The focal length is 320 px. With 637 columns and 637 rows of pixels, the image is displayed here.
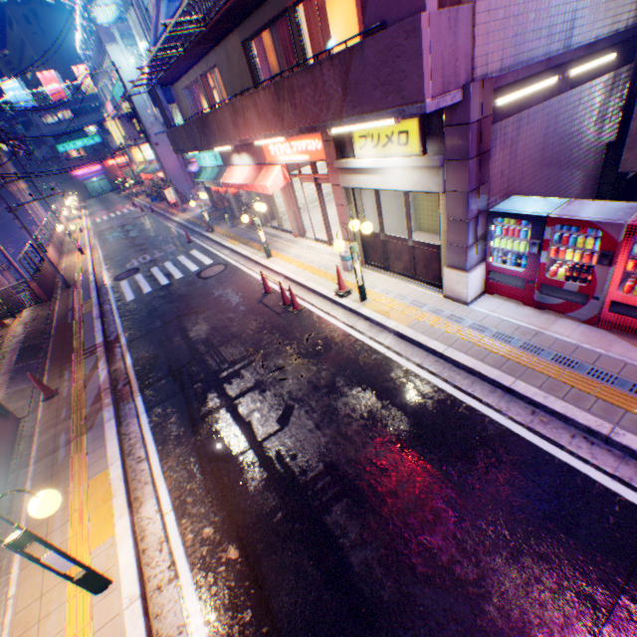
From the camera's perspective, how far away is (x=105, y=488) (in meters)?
5.84

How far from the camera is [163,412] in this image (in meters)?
7.44

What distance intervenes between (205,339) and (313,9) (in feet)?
30.0

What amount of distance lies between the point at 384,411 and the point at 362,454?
95cm

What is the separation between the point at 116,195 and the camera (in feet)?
187

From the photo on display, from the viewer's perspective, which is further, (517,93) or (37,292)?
(37,292)

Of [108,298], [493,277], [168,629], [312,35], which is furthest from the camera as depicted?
[108,298]

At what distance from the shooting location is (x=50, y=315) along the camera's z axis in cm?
1394

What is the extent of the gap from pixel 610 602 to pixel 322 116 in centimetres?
889

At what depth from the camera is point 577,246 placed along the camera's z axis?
19.0ft

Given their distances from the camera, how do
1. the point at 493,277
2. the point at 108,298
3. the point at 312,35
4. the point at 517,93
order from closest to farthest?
the point at 517,93, the point at 493,277, the point at 312,35, the point at 108,298

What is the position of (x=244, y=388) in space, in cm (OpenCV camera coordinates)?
(-173, 164, 744)

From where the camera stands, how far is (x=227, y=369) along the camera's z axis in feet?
26.8

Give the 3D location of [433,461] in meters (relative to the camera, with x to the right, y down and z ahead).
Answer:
(1.81, 2.25, 5.01)

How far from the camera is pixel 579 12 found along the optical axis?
6426 millimetres

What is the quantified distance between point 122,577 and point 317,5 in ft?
39.8

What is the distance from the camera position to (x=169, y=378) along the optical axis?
846 cm

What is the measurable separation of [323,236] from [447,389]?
31.1 ft

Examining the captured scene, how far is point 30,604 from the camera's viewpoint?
452 centimetres

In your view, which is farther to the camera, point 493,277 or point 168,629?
point 493,277

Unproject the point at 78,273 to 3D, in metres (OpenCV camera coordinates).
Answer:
(-14.14, -2.66, 18.73)

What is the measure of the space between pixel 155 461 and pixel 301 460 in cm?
305
